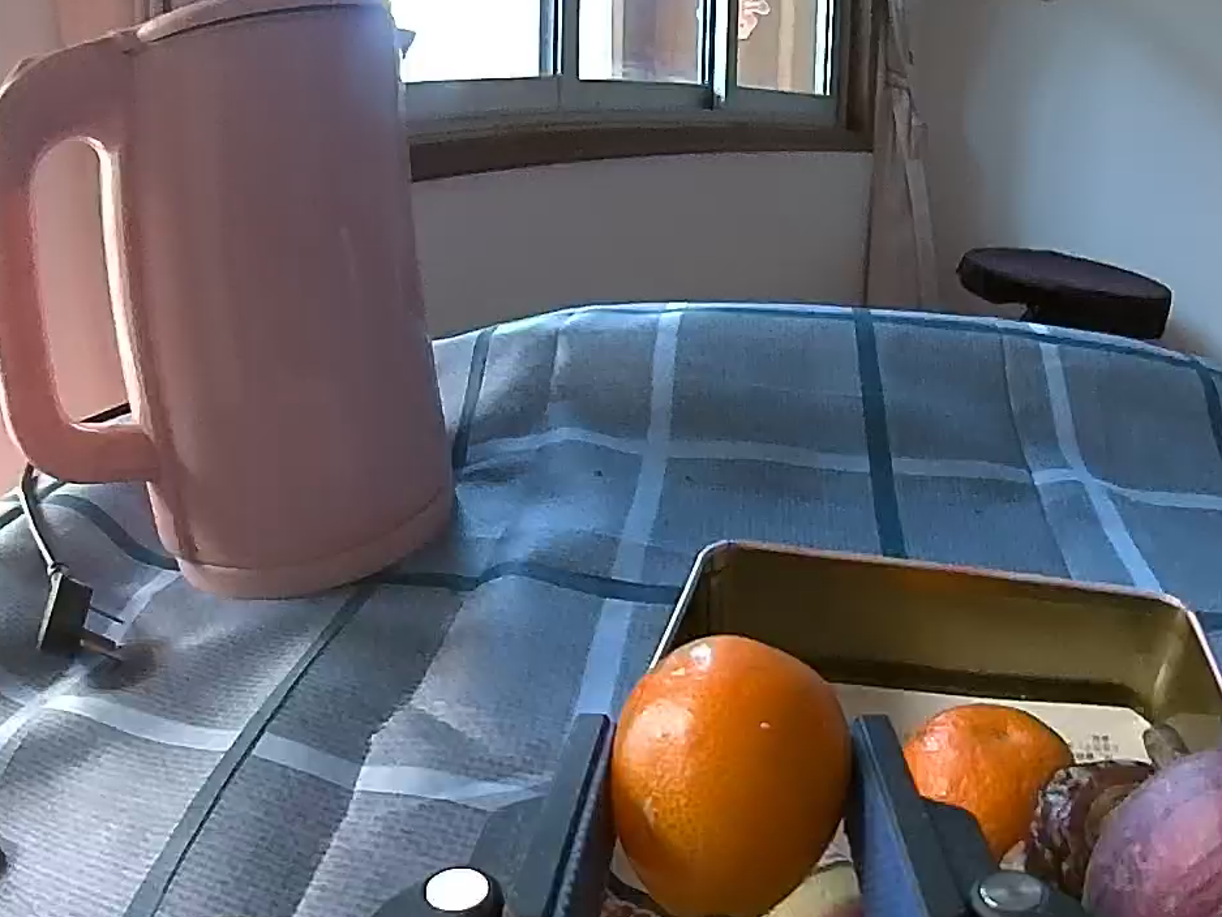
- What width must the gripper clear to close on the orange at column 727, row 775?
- about 3.2 centimeters
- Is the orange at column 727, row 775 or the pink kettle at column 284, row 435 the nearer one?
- the orange
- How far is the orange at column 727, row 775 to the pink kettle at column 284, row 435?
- about 24.1 centimeters
